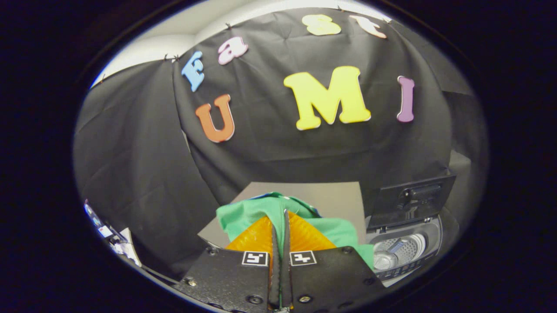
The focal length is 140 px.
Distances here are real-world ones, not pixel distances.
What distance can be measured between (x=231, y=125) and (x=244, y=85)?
272 millimetres

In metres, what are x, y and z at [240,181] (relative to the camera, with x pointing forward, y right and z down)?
(0.912, -0.282, 0.187)

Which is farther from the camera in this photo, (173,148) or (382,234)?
(173,148)

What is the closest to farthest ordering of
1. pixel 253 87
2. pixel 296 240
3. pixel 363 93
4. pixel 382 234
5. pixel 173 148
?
1. pixel 296 240
2. pixel 382 234
3. pixel 363 93
4. pixel 253 87
5. pixel 173 148

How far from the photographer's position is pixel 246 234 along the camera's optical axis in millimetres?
96

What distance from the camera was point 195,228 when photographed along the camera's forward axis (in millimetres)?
761

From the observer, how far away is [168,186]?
2.171 feet

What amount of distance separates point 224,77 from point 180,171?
0.750 m

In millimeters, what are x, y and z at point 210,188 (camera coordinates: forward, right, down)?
(1005, -583, 279)

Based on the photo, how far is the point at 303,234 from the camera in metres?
0.097

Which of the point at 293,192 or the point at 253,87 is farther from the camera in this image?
the point at 253,87

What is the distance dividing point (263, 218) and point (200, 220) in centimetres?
104.1

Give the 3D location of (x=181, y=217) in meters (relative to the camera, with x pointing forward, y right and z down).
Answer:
(0.690, -0.704, 0.476)

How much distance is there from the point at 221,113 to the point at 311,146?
21.93 inches

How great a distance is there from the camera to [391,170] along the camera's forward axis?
62.4 cm

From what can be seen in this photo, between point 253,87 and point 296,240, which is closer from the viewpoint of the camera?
point 296,240

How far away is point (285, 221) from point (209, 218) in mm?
1093

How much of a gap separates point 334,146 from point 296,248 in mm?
646

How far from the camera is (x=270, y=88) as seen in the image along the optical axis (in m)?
0.603

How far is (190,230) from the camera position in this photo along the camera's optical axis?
0.717m

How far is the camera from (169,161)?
689 millimetres

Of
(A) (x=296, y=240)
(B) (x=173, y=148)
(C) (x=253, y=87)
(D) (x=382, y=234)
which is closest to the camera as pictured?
(A) (x=296, y=240)

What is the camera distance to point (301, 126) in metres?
0.645
